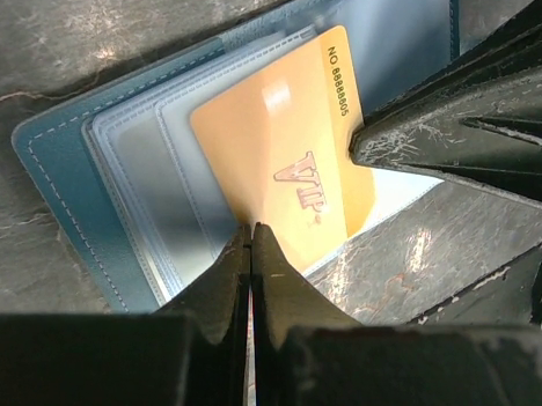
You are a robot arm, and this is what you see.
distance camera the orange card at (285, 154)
Its depth is about 14.8 centimeters.

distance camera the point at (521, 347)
Its depth is about 3.3 centimeters.

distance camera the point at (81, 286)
Its depth is about 13.3 centimeters.

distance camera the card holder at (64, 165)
Its depth is about 11.3 centimeters.

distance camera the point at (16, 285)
Its depth is about 12.2 centimeters.

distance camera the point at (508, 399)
Its depth is about 3.1 centimeters.

